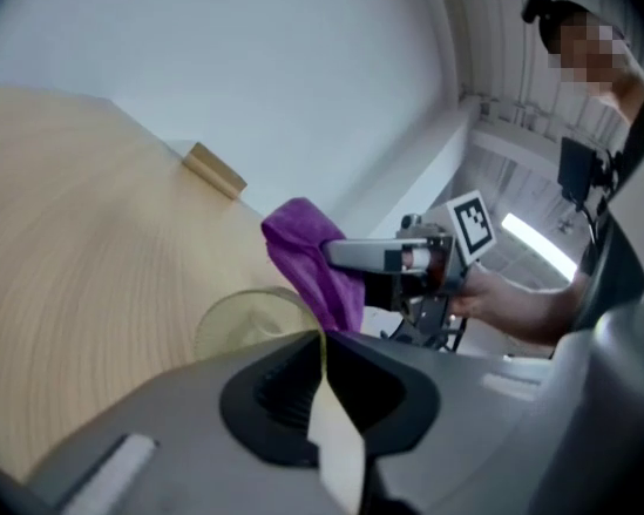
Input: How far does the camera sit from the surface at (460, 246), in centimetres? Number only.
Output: 15.4
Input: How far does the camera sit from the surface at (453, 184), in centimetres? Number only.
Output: 203.4
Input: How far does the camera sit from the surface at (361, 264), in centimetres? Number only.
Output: 16.0
